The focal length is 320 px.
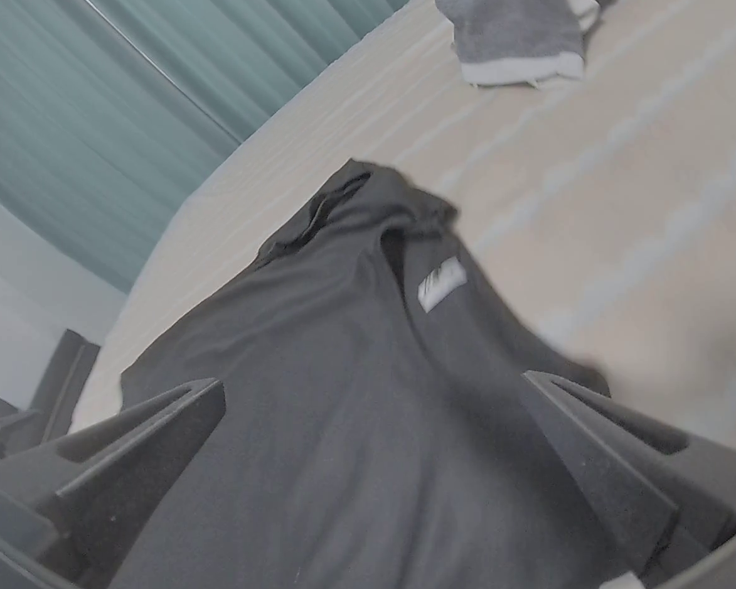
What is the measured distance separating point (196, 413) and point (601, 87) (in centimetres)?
31.2

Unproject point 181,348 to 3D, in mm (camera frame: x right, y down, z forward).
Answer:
(-252, 82, 412)

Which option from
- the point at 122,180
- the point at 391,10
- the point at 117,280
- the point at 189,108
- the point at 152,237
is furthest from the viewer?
the point at 117,280

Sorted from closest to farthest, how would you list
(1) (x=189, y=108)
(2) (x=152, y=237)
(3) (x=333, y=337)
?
(3) (x=333, y=337), (1) (x=189, y=108), (2) (x=152, y=237)

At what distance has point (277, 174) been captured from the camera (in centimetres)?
56.4

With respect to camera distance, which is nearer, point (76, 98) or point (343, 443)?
point (343, 443)

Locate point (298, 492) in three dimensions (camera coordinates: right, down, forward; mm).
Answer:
(-43, 127, 196)

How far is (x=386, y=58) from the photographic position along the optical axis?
53.6 centimetres

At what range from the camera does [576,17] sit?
189 mm

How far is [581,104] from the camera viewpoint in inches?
7.52

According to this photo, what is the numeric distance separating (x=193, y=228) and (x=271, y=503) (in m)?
0.820

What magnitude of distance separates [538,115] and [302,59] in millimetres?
1350

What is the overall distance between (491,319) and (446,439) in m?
0.066

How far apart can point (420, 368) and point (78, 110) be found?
79.39 inches

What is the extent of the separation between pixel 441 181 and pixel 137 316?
2.767ft

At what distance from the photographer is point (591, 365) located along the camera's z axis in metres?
0.132

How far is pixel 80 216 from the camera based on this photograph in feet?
5.295

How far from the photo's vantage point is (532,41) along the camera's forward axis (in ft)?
0.693

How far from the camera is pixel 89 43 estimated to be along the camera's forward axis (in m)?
0.897

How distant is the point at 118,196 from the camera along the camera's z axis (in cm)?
156.6

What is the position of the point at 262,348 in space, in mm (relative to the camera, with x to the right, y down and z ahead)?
(-96, 51, 294)

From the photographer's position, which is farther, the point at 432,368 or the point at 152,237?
the point at 152,237

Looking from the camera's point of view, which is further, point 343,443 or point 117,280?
point 117,280
